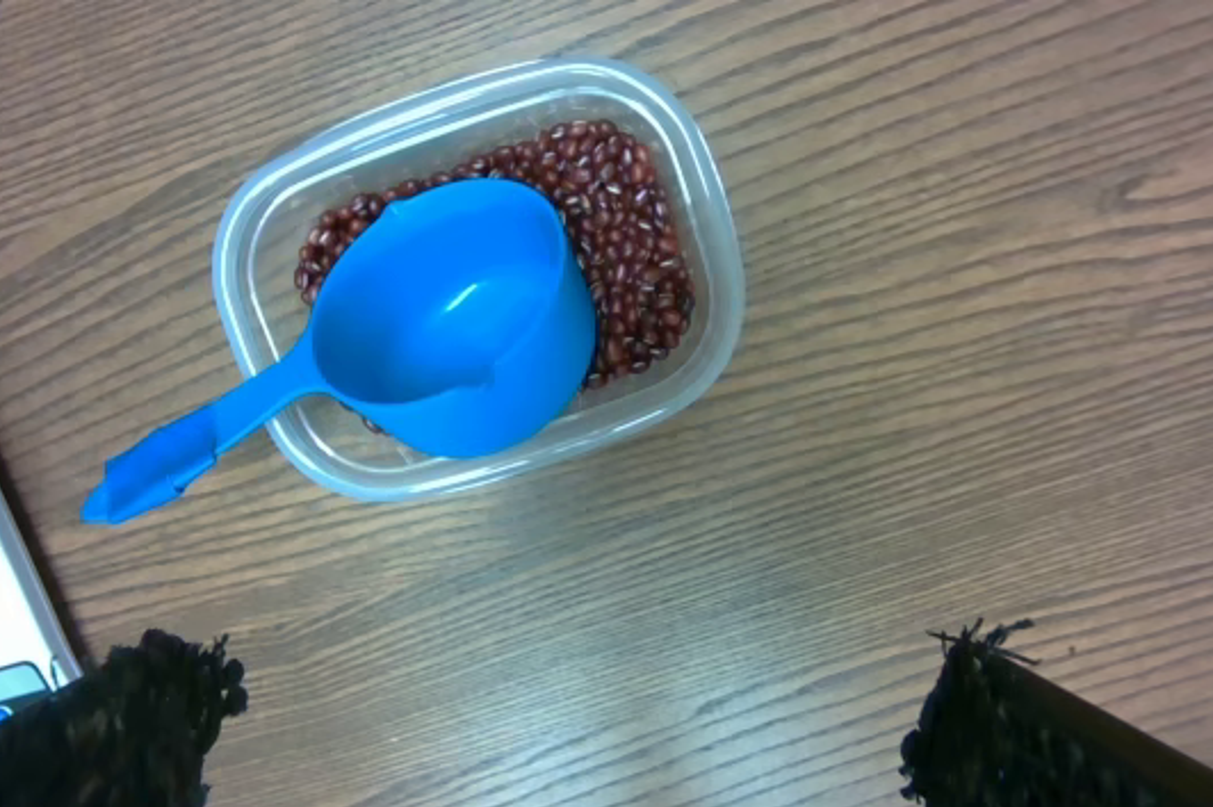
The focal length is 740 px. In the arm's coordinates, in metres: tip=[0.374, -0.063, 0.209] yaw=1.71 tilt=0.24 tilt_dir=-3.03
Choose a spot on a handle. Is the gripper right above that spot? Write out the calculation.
Handle: at (153, 470)
Going straight down, the gripper lands at: (579, 429)
Offset right in the image: about -0.130 m
Offset up in the image: about -0.009 m
Image right, in the arm's axes = (cos(yaw), sin(yaw)) = (cos(1.71), sin(1.71)) = (-0.139, 0.990)
Image up, in the arm's axes = (-sin(yaw), cos(yaw)) = (-0.990, -0.139)
Move = offset right * image right + offset up * image up = -0.130 * (-0.139, 0.990) + (-0.009) * (-0.990, -0.139) = (0.027, -0.127) m
Goal = tip + move = (0.374, -0.063) + (0.027, -0.127) = (0.401, -0.190) m
Length of the move = sqrt(0.027^2 + (-0.127)^2) = 0.130 m
Lined up (within 0.02 m)? 0.130 >= 0.02, so no
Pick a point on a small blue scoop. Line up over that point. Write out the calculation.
Small blue scoop: at (445, 343)
Going straight down, the gripper lands at: (579, 429)
Offset right in the image: about -0.048 m
Offset up in the image: about 0.024 m
Image right, in the arm's axes = (cos(yaw), sin(yaw)) = (cos(1.71), sin(1.71)) = (-0.139, 0.990)
Image up, in the arm's axes = (-sin(yaw), cos(yaw)) = (-0.990, -0.139)
Move = offset right * image right + offset up * image up = -0.048 * (-0.139, 0.990) + 0.024 * (-0.990, -0.139) = (-0.017, -0.051) m
Goal = tip + move = (0.374, -0.063) + (-0.017, -0.051) = (0.357, -0.114) m
Length of the move = sqrt((-0.017)^2 + (-0.051)^2) = 0.054 m
Lined up before moving (within 0.02 m)? 0.054 >= 0.02, so no
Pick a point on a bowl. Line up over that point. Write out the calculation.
Bowl: at (406, 140)
Going straight down, the gripper lands at: (579, 429)
Offset right in the image: about -0.053 m
Offset up in the image: about 0.090 m
Image right, in the arm's axes = (cos(yaw), sin(yaw)) = (cos(1.71), sin(1.71)) = (-0.139, 0.990)
Image up, in the arm's axes = (-sin(yaw), cos(yaw)) = (-0.990, -0.139)
Move = offset right * image right + offset up * image up = -0.053 * (-0.139, 0.990) + 0.090 * (-0.990, -0.139) = (-0.082, -0.065) m
Goal = tip + move = (0.374, -0.063) + (-0.082, -0.065) = (0.292, -0.128) m
Length of the move = sqrt((-0.082)^2 + (-0.065)^2) = 0.105 m
Lined up before moving (within 0.02 m)? 0.105 >= 0.02, so no
